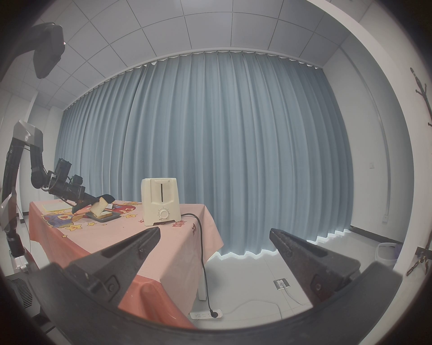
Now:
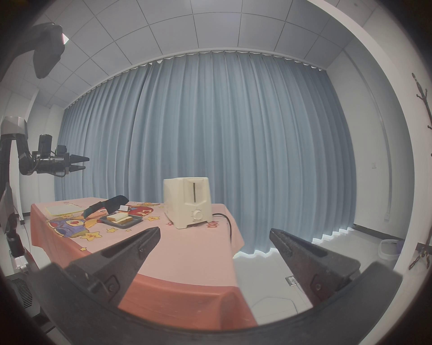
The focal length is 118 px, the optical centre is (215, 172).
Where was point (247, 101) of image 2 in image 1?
[238, 101]
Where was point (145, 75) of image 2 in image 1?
[140, 77]
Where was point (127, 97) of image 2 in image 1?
[122, 99]
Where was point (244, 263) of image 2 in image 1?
[234, 264]
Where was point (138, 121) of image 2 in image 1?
[131, 122]
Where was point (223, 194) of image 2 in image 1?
[213, 195]
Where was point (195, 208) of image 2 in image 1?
[161, 208]
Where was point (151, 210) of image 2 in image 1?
[133, 209]
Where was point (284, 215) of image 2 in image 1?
[275, 217]
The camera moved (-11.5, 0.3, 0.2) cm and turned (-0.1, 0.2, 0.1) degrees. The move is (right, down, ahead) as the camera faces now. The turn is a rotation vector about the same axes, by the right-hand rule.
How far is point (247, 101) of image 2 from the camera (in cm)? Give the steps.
Match in image 1: (238, 101)
Lens distortion: too large to triangulate
Estimated depth ≈ 123.2 cm
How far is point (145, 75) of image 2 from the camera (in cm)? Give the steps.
Match in image 1: (140, 77)
Lens distortion: too large to triangulate
Estimated depth ≈ 132.8 cm
